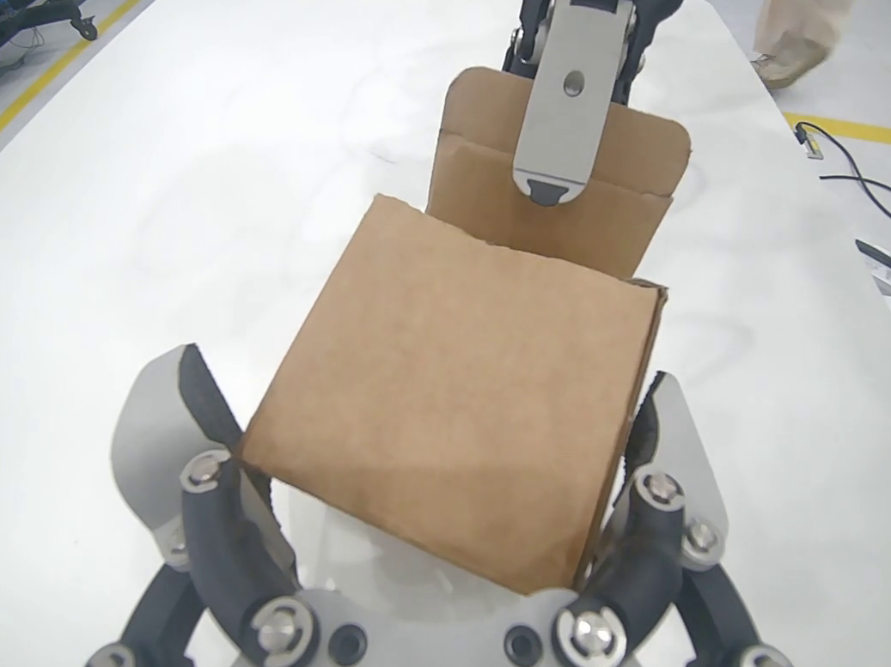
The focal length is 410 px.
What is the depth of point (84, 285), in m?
0.217
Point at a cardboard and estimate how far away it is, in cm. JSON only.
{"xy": [453, 395], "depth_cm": 9.7}
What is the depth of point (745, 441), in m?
0.178
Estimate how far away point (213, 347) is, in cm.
19.8
